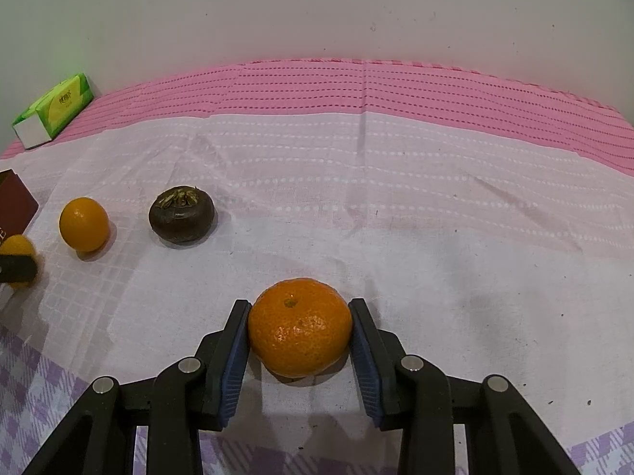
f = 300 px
> Estimate the mandarin @ (300, 326)'s real width, not how big it looks in the image.
a: 12.0 cm b: 6.6 cm c: 3.6 cm
c
> whats closer to the camera the mandarin @ (300, 326) or the cloth @ (396, 203)
a: the mandarin b: the cloth
a
